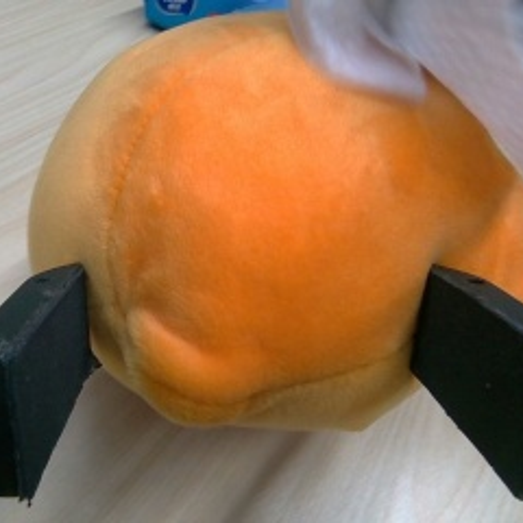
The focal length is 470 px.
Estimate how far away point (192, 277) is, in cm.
8.2
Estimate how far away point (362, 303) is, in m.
0.09
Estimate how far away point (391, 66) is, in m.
0.09
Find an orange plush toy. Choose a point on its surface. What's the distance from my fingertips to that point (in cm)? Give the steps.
Where the fingertips would meet: at (249, 293), depth ≈ 11.4 cm
Orange plush toy: at (271, 219), depth ≈ 8.0 cm
Forward = object depth − fingertip depth = 8.0 − 11.4 = -3.4 cm
Right of the fingertips ≈ 0.1 cm
Down from the fingertips ≈ -1.5 cm
Distance = √(forward² + right² + down²) = √((-3.4)² + 0.1² + (-1.5)²) = 3.7 cm
